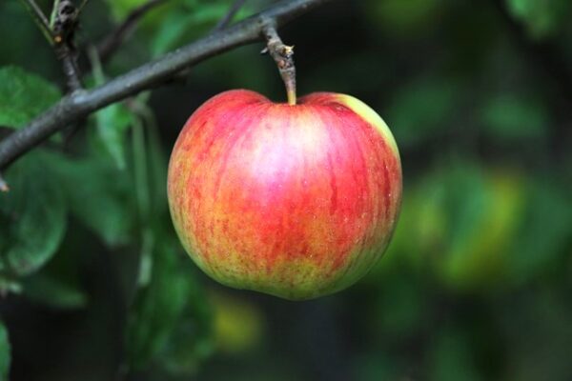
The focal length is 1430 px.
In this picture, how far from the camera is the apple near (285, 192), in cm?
I'd estimate 44.7 cm.
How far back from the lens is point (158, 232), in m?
Its depth is about 0.598 m.
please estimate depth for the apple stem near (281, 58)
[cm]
Depth: 46.1 cm.
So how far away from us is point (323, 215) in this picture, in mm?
452 mm or so.
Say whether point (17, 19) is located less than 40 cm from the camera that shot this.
no
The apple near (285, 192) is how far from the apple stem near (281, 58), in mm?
Close to 45 mm.
